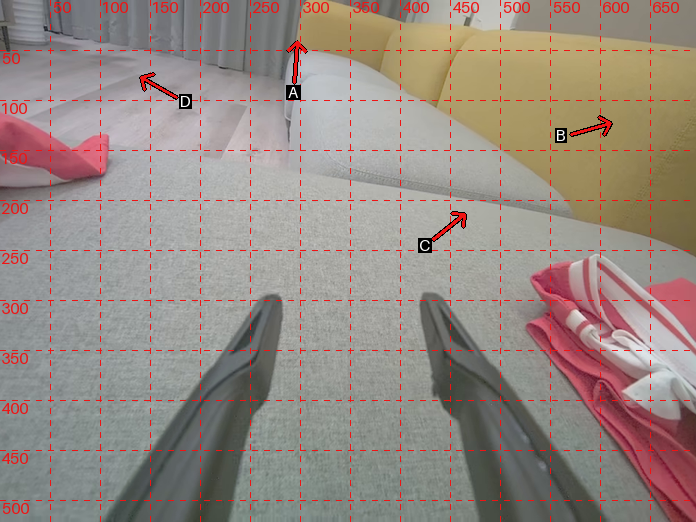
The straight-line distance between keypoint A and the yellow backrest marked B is 2.40 m.
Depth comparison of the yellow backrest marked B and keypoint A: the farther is keypoint A.
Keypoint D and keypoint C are 2.56 m apart.
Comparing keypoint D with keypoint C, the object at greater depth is keypoint D.
